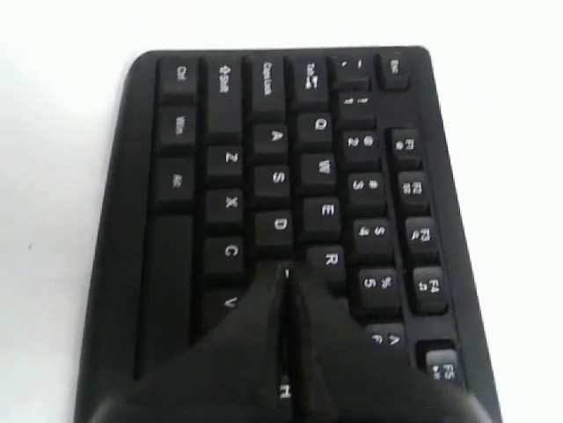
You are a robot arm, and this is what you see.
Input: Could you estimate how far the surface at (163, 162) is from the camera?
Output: Around 0.176 m
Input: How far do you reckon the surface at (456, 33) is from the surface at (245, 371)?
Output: Around 0.223 m
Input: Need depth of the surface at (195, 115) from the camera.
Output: Around 0.183 m
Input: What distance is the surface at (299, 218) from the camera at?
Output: Around 0.170 m
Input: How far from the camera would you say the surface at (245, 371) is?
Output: Around 0.063 m
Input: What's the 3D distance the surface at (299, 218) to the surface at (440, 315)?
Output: Around 0.063 m
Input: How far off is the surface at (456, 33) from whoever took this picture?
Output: Around 0.231 m
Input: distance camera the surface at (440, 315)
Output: Around 0.161 m
